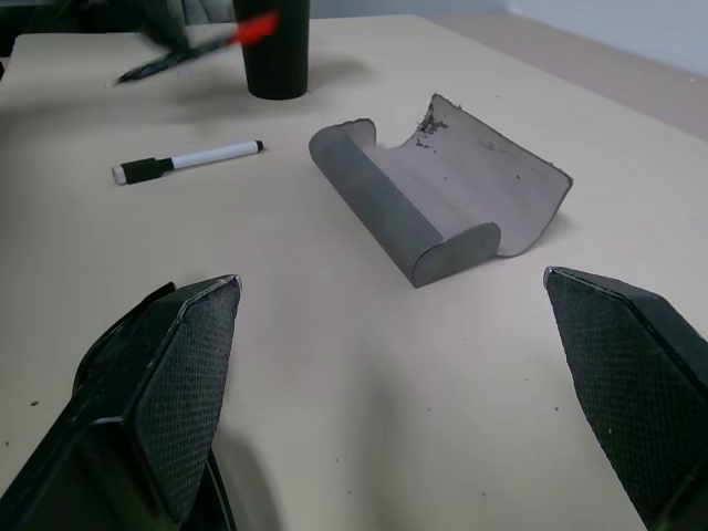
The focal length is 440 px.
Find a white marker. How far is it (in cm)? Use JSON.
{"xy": [134, 172], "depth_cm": 28.0}
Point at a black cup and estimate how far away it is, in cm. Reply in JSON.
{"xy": [279, 72], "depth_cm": 37.7}
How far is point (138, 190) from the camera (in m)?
0.281
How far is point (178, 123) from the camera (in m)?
0.354
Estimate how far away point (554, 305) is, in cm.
9.8
